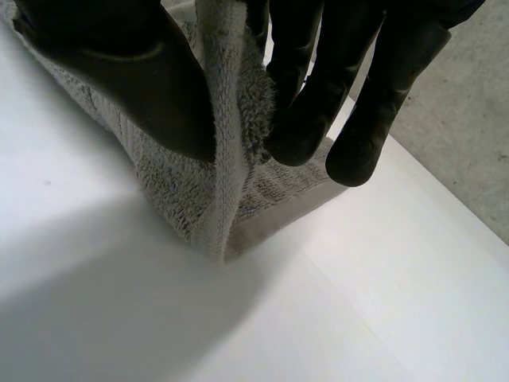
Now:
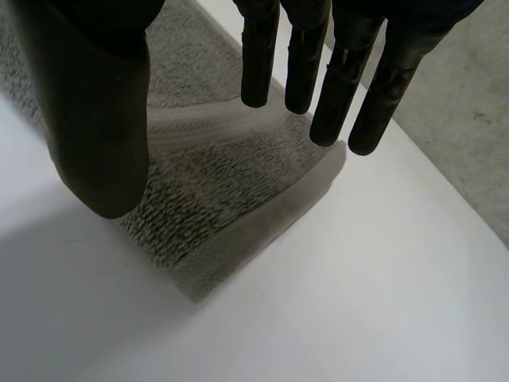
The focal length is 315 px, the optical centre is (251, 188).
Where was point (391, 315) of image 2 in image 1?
[458, 338]
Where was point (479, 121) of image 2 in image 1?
[503, 162]
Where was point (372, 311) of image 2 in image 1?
[441, 332]
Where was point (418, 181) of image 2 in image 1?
[454, 219]
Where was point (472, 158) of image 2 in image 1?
[501, 197]
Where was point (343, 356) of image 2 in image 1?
[427, 368]
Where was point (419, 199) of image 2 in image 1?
[458, 235]
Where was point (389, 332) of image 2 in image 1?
[459, 352]
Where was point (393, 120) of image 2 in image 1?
[420, 164]
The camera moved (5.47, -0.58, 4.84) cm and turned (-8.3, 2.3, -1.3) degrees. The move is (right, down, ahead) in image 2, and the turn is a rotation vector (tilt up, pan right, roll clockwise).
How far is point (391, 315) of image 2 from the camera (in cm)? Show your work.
In image 1: (458, 338)
Lens distortion: small
Without the rotation = (458, 338) rotated by (8.3, -2.3, 1.3) degrees = (427, 287)
Parallax in x = 427 - 391 = 36 px
Pixels from centre = 427 - 251 = 176 px
Depth = (focal length × move right - pixels from centre × move ahead) / parallax = (315 × 5.47 - 176 × 4.84) / 36 = (1723.05 - 851.84) / 36 = 871.21 / 36 = 24.2 cm
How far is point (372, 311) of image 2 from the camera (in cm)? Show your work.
In image 1: (441, 332)
Lens distortion: small
Without the rotation = (441, 332) rotated by (8.3, -2.3, 1.3) degrees = (412, 281)
Parallax in x = 412 - 372 = 40 px
Pixels from centre = 412 - 251 = 161 px
Depth = (focal length × move right - pixels from centre × move ahead) / parallax = (315 × 5.47 - 161 × 4.84) / 40 = (1723.05 - 779.24) / 40 = 943.81 / 40 = 23.6 cm
